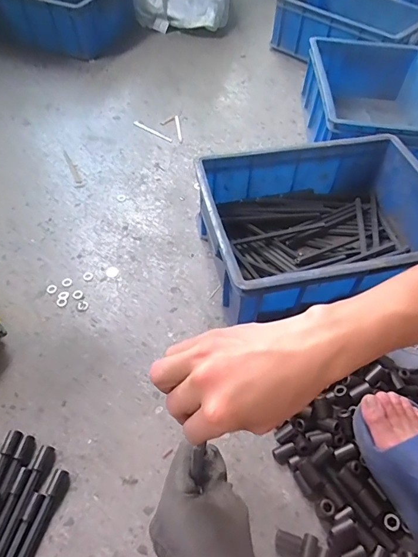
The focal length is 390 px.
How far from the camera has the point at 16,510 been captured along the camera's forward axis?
0.482 meters

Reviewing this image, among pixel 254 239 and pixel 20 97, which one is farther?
pixel 20 97

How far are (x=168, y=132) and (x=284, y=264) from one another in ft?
1.625

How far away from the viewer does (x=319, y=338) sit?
0.280 meters

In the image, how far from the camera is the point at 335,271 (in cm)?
54.4

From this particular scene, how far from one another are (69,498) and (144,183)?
604mm

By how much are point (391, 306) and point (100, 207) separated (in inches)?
26.01

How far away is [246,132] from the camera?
3.252 ft

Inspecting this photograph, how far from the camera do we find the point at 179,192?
85.6 centimetres

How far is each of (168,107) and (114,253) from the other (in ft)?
1.719

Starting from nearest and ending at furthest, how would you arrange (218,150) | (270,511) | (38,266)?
(270,511) → (38,266) → (218,150)

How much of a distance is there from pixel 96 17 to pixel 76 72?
0.158 meters

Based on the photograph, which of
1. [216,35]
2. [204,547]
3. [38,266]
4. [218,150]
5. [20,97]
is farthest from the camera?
[216,35]

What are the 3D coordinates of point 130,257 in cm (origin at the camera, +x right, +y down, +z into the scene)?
(-14.4, -3.9, 74.0)

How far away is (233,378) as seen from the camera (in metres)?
0.270

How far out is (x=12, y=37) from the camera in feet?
4.100

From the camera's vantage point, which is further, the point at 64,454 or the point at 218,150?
the point at 218,150

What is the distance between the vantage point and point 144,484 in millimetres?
516

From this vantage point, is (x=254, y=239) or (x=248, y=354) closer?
(x=248, y=354)

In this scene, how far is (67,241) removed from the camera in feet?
2.493

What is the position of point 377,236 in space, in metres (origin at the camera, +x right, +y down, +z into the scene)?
(0.331, -0.083, 0.756)

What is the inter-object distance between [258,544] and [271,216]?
52.6 cm

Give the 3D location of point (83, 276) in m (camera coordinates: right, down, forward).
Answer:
(-0.222, -0.004, 0.709)
